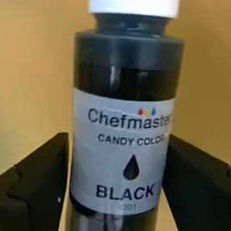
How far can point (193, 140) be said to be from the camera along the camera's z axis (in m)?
0.113

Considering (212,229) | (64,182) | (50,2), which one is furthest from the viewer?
(50,2)

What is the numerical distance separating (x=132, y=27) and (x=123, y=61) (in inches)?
0.41

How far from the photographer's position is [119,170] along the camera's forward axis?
8.1 centimetres

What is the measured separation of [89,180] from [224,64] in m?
0.063

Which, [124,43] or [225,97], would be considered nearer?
[124,43]

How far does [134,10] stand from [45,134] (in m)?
0.098

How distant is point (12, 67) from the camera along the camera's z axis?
0.149m

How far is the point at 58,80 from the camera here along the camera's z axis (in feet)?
0.443

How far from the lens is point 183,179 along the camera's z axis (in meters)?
0.085

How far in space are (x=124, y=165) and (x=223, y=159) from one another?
49 millimetres

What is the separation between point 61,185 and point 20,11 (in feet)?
0.315

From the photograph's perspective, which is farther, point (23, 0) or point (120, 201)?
point (23, 0)

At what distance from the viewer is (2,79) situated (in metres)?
0.155

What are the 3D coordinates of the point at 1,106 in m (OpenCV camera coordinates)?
(-0.071, -0.005, 0.162)

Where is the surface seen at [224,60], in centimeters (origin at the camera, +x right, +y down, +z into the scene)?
(3.9, -2.0, 9.9)

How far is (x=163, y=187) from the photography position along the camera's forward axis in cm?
10.0

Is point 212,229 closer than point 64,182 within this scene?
Yes

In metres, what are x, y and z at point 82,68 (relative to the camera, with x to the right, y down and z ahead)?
(-0.010, -0.014, 0.080)

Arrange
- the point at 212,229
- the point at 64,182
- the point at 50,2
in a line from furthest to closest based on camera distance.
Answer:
the point at 50,2 → the point at 64,182 → the point at 212,229

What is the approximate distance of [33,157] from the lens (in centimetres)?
8.2

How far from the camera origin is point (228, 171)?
0.074 m

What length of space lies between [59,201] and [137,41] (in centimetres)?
5.6
